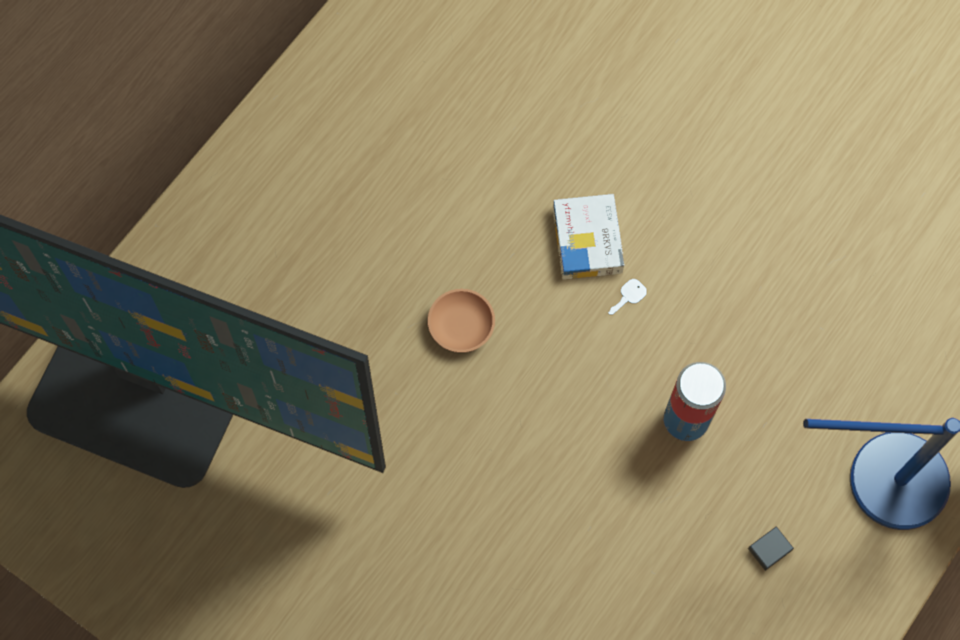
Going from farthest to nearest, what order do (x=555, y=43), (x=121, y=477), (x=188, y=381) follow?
1. (x=555, y=43)
2. (x=121, y=477)
3. (x=188, y=381)

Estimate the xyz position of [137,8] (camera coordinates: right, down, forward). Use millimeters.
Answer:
(-574, -522, 2859)

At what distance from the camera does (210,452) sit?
1.92m

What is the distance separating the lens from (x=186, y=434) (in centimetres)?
192.3

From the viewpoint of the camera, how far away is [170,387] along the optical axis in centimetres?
184.5

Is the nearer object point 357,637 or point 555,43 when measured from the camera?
point 357,637

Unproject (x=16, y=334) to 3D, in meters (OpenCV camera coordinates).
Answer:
(-0.723, 0.023, 2.662)

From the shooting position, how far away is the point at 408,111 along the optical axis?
207.3 centimetres

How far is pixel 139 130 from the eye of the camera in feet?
9.13

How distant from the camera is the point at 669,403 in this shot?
6.184ft

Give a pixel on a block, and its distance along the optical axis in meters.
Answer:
[770, 548], 1.880 meters

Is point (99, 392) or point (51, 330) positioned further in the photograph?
point (99, 392)

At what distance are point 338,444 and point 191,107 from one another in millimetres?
1165

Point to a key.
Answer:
(630,294)

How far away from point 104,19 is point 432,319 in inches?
45.94

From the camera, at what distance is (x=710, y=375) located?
182.2cm

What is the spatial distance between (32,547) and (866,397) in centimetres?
95.4

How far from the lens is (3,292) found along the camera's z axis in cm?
174.4

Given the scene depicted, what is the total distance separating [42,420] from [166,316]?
415 millimetres
